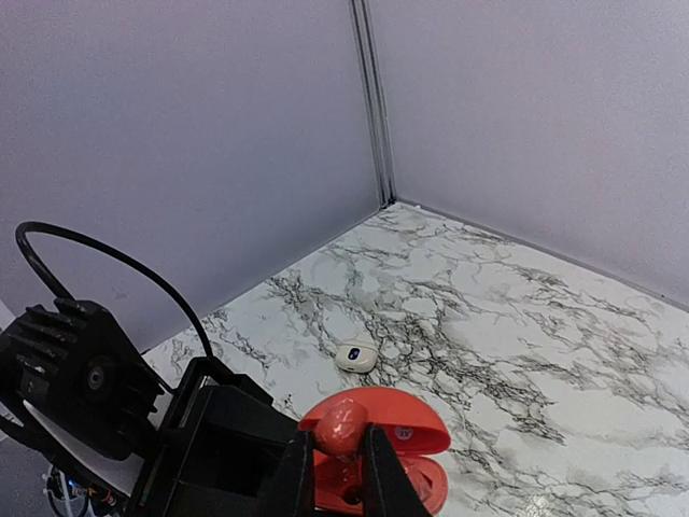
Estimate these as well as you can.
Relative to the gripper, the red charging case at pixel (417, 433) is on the right.
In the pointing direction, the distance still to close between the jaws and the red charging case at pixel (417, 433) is 6 mm.
